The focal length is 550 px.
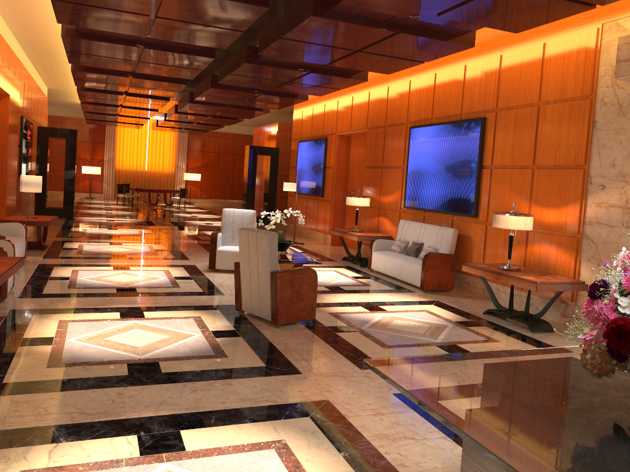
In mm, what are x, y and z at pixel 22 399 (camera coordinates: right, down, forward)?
(-1835, 1165, 3419)

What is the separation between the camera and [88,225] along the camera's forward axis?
13.8 metres

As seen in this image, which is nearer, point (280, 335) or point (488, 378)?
point (488, 378)

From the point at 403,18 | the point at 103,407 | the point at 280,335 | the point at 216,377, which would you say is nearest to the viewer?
the point at 103,407

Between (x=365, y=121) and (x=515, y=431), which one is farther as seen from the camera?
(x=365, y=121)

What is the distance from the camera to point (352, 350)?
16.1 ft

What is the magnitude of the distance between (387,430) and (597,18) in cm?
532

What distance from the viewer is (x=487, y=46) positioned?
7932 mm

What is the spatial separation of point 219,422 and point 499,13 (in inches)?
180

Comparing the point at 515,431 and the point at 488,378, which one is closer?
the point at 515,431

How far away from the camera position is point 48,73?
1623cm

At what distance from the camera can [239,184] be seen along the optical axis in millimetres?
28778

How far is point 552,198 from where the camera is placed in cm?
665

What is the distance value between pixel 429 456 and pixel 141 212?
17777mm

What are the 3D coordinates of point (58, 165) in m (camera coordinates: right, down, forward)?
(-12.00, -2.28, 25.53)

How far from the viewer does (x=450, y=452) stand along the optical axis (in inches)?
122

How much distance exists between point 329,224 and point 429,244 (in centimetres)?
473

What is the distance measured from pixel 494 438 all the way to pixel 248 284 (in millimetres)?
4254

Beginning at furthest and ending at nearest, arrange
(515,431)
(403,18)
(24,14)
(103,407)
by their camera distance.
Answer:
(24,14), (403,18), (103,407), (515,431)

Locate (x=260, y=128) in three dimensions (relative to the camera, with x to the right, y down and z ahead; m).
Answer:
(-2.14, -3.36, 21.40)

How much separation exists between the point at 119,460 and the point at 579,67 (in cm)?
618

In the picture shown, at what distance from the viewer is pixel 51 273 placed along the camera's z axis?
746 centimetres

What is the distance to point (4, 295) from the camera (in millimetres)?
5706
